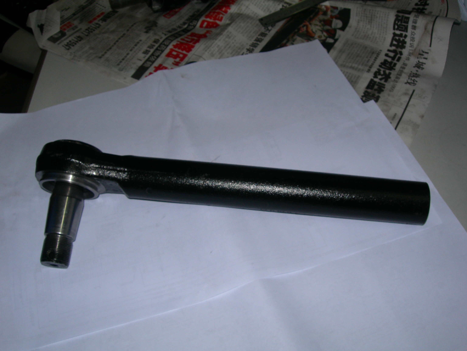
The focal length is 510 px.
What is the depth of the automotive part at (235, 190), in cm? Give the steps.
Opposite edges: (49, 207), (428, 185)
Real span ≈ 35.5 cm
Apparent span = sqrt((428 - 49)^2 + (207 - 185)^2) = 380 px
Distance from the camera = focal length * real span / apparent span = 510 * 35.5 / 380 = 47.6 cm
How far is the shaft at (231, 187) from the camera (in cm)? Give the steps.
Opposite edges: (47, 210), (430, 187)
Real span ≈ 35.8 cm
Apparent span = sqrt((430 - 47)^2 + (210 - 187)^2) = 384 px
Distance from the camera = focal length * real span / apparent span = 510 * 35.8 / 384 = 47.5 cm
